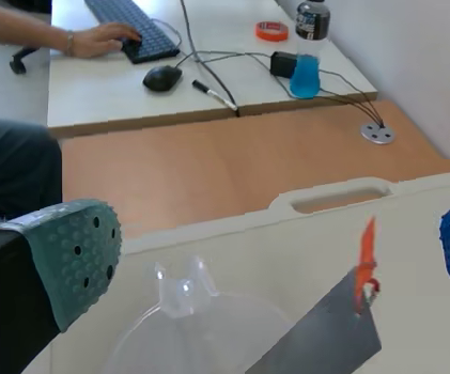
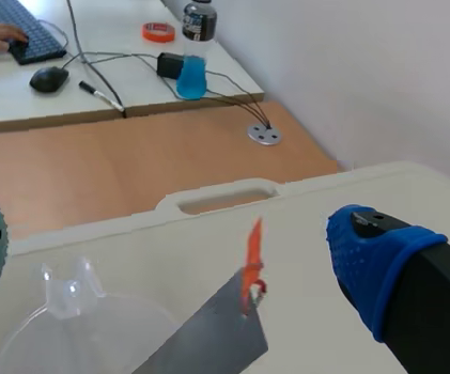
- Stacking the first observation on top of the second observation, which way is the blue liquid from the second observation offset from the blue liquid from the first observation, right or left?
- Left.
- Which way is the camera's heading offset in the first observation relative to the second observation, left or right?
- Left.
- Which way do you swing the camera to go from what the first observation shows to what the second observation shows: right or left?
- Right.
